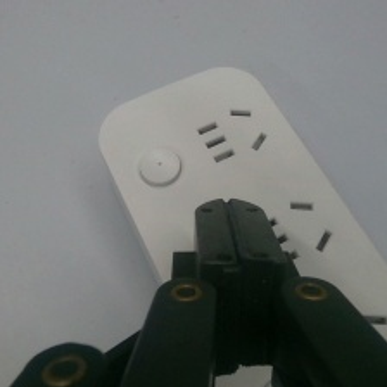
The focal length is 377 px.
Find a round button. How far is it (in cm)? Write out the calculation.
Pixel: (161, 168)
Edge pixels: (139, 167), (180, 167)
Span in pixels = 180 - 139 = 41 px
Actual span ~ 1.4 cm
Depth = focal length * actual span / span in pixels = 377 * 1.4 / 41 = 12.9 cm
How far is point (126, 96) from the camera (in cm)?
18.0
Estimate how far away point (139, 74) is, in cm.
18.4
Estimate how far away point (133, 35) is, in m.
0.193
